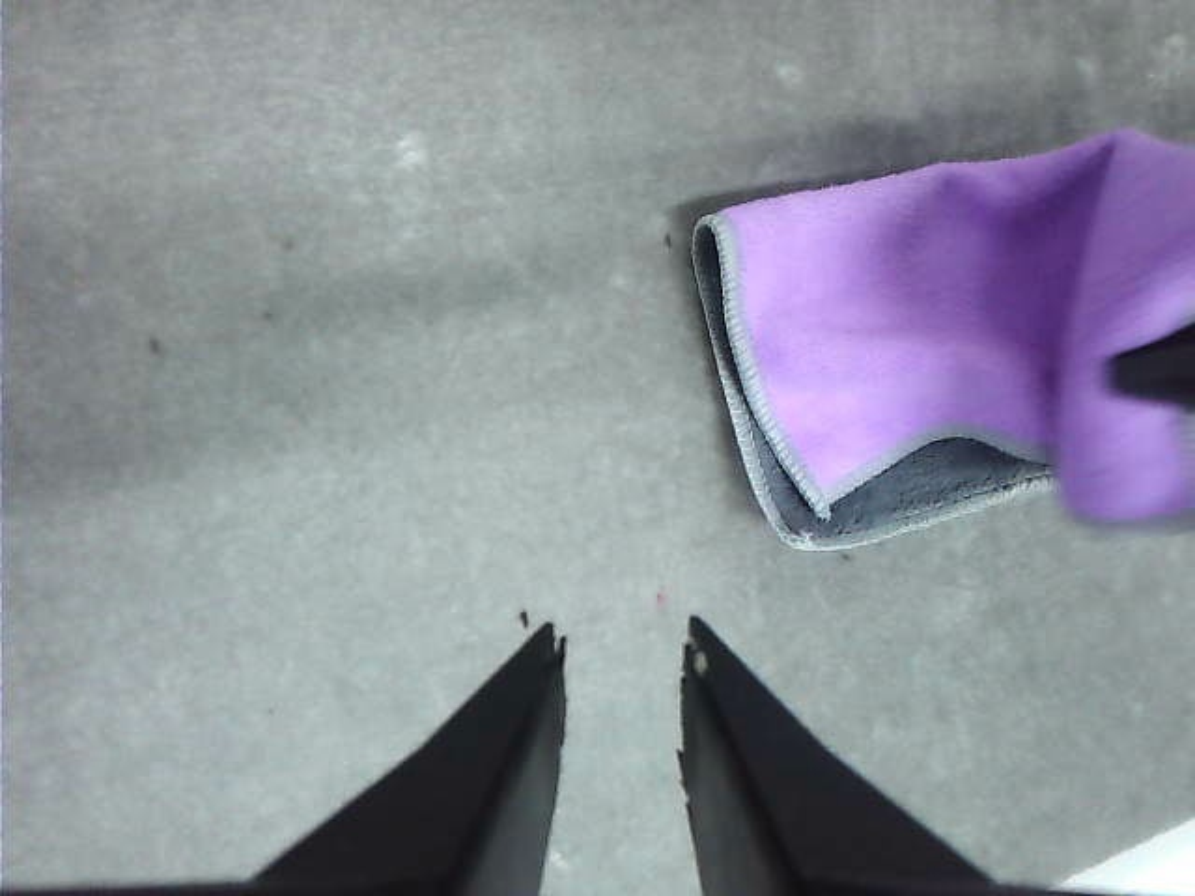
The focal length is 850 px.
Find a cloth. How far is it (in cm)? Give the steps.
Location: (936, 316)
Endpoints: (941, 164), (969, 509)
Span in pixels = √((969 − 941)² + (509 − 164)²) = 346 px
Real span ≈ 11.7 cm
Depth = focal length × real span ÷ span in pixels = 850 × 11.7 ÷ 346 = 28.7 cm
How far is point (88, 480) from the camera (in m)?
0.219
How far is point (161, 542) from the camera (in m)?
0.225
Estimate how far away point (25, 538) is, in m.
0.214
